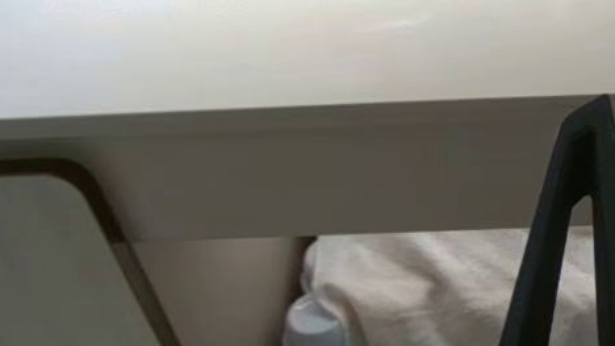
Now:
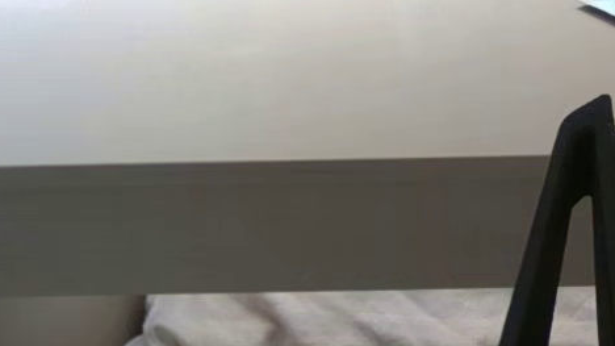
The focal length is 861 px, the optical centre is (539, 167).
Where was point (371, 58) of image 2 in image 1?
[591, 11]
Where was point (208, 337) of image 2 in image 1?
[374, 294]
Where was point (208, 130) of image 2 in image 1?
[465, 73]
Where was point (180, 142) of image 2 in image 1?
[443, 84]
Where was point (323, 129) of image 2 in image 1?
[572, 70]
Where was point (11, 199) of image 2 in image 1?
[286, 139]
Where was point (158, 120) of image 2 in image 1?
[414, 66]
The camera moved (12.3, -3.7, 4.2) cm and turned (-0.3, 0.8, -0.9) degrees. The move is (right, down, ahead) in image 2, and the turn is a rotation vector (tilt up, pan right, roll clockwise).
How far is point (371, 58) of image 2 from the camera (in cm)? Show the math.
Match in image 1: (591, 11)
Lens distortion: small
Corrected for the turn = (591, 11) rotated by (0.3, -0.8, 0.9) degrees = (581, 7)
Parallax in x = 581 - 371 = 210 px
Pixels from centre = 581 - 539 = 42 px
Depth = (focal length × move right - pixels from centre × move ahead) / parallax = (861 × 12.3 - 42 × 4.2) / 210 = (10590.3 - 176.4) / 210 = 10413.9 / 210 = 49.6 cm
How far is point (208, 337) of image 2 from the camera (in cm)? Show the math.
Match in image 1: (374, 294)
Lens distortion: small
Corrected for the turn = (374, 294) rotated by (0.3, -0.8, 0.9) degrees = (360, 287)
Parallax in x = 360 - 208 = 152 px
Pixels from centre = 360 - 539 = -179 px
Depth = (focal length × move right - pixels from centre × move ahead) / parallax = (861 × 12.3 - (-179) × 4.2) / 152 = (10590.3 - (-751.8)) / 152 = 11342.1 / 152 = 74.6 cm
